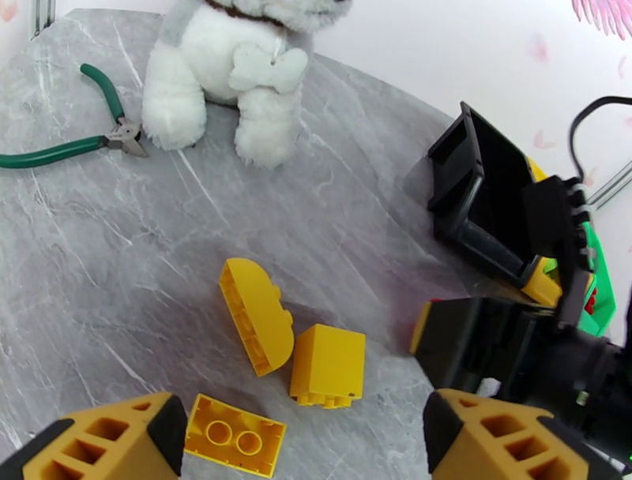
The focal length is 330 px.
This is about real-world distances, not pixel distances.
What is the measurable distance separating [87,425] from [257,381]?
5.01 inches

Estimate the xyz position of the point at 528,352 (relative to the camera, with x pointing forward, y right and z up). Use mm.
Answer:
(135, 115, -54)

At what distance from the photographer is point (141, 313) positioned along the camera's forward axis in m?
0.172

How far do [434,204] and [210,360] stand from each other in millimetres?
247

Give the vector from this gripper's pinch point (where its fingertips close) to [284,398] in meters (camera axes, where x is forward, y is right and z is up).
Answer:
(0.091, -0.015, -0.040)

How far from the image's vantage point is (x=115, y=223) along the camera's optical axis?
0.190m

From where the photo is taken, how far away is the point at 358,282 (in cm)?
24.2

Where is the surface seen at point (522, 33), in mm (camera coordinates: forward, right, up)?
(317, 318, 315)

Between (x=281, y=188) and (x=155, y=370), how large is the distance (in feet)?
0.535

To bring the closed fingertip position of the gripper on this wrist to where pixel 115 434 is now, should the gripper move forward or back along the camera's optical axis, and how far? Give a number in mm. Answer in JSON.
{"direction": "back", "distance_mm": 22}

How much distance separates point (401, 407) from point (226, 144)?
24.2 centimetres

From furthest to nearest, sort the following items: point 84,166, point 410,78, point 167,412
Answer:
point 410,78 → point 84,166 → point 167,412

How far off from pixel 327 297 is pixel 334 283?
0.043 feet

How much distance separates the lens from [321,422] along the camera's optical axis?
18.1 centimetres

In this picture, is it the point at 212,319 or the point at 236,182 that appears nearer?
the point at 212,319

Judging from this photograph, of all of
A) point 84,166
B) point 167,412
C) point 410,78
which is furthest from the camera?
point 410,78

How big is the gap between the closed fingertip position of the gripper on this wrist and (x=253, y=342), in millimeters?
98

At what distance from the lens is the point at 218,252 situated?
21.0cm

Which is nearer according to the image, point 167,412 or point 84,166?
point 167,412

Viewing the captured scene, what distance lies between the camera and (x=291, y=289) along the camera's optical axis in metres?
0.218

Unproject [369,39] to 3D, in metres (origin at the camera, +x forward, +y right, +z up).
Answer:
(0.379, 0.086, 0.284)

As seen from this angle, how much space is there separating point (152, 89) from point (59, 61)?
0.599 feet

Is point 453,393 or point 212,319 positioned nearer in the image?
point 453,393

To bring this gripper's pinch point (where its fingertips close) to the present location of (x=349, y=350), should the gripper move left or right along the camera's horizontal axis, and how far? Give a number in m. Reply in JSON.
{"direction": "right", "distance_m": 0.021}

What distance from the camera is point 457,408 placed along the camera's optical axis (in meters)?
0.073

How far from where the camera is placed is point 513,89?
40.6 centimetres

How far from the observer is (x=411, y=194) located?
319 mm
